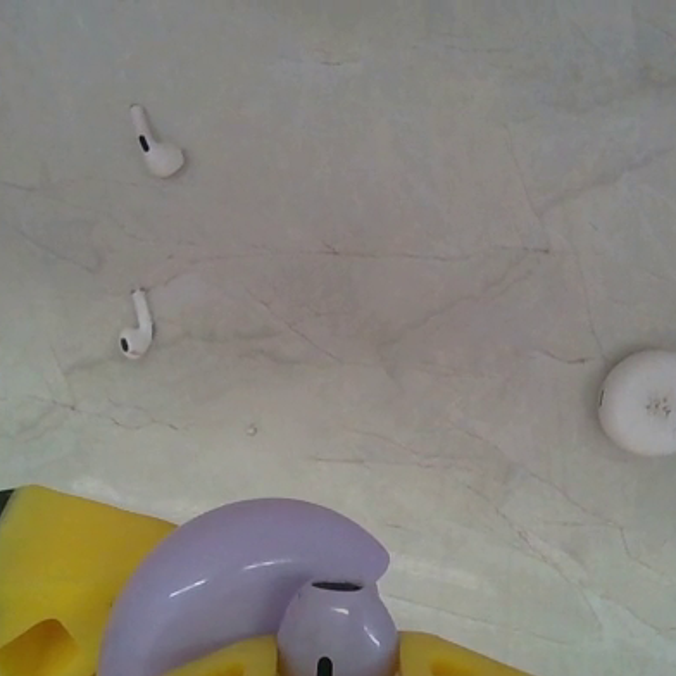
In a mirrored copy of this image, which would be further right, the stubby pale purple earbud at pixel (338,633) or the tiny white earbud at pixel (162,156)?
the tiny white earbud
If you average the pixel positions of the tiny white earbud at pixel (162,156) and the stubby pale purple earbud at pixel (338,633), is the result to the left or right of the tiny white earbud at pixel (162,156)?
right
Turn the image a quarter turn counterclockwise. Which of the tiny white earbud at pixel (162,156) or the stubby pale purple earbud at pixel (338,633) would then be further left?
the tiny white earbud
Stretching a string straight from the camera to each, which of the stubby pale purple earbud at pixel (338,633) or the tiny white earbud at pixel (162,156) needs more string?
the tiny white earbud
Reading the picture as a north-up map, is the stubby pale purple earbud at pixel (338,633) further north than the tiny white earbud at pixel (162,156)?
no
